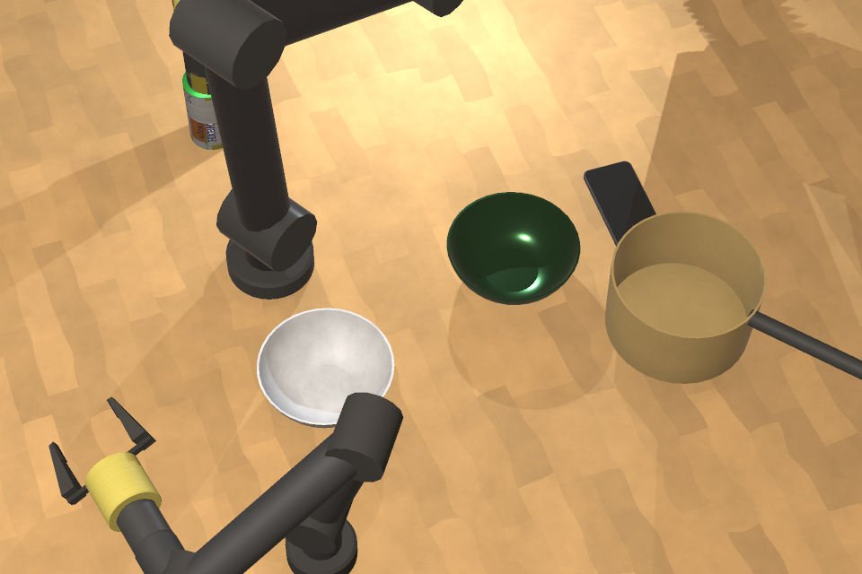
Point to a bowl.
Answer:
[322,364]

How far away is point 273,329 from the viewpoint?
227.8 centimetres

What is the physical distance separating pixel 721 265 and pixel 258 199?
0.635 metres

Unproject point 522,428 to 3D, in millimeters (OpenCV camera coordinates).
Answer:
(117, 182, 2268)

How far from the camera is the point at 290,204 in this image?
2.300 m

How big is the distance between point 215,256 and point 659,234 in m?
0.604

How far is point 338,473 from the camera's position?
1.870 meters

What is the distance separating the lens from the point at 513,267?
2405mm

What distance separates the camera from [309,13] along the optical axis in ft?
6.683

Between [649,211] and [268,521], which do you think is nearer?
[268,521]

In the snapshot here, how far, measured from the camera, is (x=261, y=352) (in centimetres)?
225.8

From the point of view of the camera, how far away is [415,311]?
236.7 cm

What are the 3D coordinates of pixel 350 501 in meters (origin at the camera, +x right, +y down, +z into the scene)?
(-0.091, 0.244, 2.003)

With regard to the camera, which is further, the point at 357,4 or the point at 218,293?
the point at 218,293

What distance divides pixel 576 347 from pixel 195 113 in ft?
2.043

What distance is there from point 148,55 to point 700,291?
0.890m

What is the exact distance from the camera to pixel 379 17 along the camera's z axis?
2.668m

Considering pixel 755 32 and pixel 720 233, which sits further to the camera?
pixel 755 32
